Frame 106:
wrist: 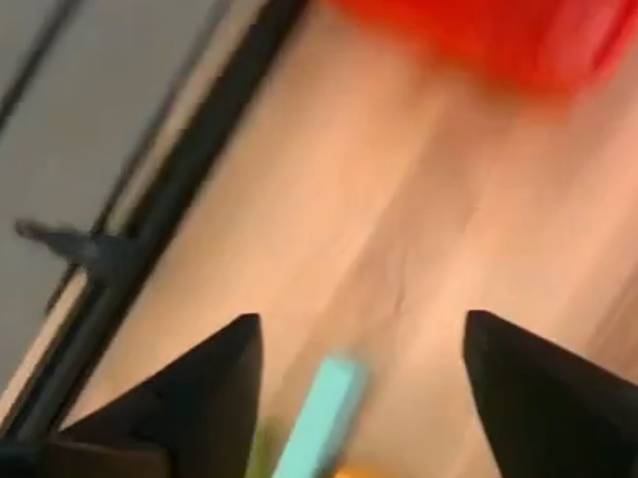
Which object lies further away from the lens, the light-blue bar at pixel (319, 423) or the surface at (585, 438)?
the light-blue bar at pixel (319, 423)
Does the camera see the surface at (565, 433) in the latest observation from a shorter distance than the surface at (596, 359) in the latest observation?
yes
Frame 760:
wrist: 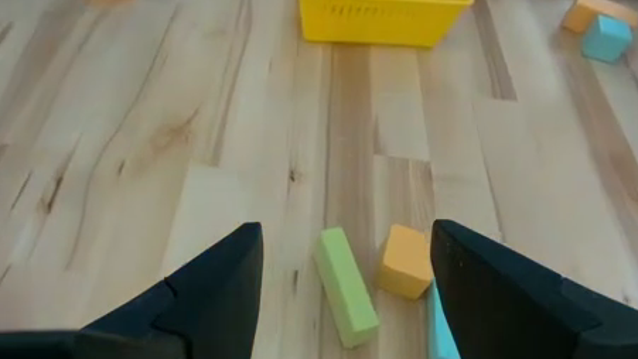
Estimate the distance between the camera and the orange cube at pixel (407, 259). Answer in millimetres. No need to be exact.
about 264 millimetres
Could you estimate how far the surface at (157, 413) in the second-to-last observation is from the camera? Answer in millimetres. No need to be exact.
about 64 millimetres
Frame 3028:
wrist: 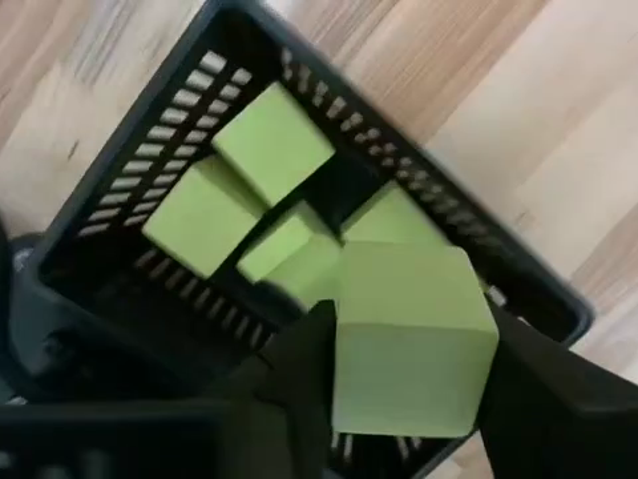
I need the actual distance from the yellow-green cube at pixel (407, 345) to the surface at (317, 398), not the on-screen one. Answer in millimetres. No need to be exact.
about 19 millimetres
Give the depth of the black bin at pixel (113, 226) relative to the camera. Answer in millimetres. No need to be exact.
about 154 millimetres
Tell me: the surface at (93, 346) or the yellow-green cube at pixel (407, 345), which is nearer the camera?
the yellow-green cube at pixel (407, 345)
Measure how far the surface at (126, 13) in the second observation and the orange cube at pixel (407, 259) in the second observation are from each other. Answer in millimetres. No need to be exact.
about 329 millimetres
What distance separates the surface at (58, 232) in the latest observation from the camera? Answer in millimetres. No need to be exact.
about 134 millimetres
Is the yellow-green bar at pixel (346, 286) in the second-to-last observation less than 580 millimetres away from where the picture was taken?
yes
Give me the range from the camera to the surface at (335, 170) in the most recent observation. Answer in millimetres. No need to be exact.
about 174 millimetres
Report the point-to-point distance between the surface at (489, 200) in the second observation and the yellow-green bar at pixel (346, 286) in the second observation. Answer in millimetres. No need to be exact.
about 143 millimetres
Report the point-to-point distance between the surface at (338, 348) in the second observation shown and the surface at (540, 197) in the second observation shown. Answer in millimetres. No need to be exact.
about 193 millimetres
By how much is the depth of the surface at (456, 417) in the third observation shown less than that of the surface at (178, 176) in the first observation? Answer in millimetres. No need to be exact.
191 millimetres
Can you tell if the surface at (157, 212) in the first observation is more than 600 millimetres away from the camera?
no
